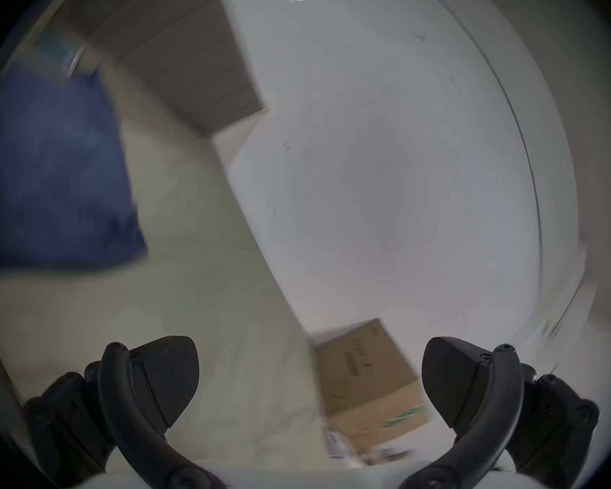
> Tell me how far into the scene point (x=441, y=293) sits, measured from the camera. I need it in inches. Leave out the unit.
50.4
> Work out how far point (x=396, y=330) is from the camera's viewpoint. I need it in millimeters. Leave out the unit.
1321
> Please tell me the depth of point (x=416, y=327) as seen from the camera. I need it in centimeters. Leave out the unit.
132.4
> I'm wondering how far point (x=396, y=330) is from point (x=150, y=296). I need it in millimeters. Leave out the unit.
1497
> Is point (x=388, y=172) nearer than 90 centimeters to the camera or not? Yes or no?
No
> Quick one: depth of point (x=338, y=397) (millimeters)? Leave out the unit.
824
